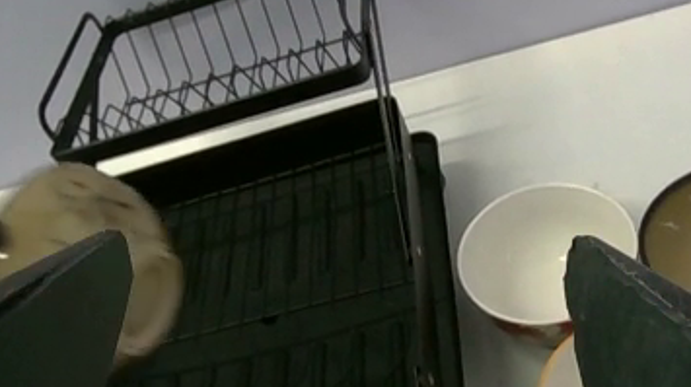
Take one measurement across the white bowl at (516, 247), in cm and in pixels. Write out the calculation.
Real size: about 11.0 cm
Edge pixels: (489, 312), (593, 188)
Size in pixels = sqrt((593 - 489)^2 + (312 - 188)^2) = 162 px
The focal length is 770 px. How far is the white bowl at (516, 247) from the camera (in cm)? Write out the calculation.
Distance = focal length * real size / size in pixels = 770 * 11.0 / 162 = 52.3 cm
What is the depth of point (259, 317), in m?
0.588
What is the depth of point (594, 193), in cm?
51.6
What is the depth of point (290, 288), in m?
0.600
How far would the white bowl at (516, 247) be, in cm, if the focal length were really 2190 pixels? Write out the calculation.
Distance = focal length * real size / size in pixels = 2190 * 11.0 / 162 = 148.7 cm
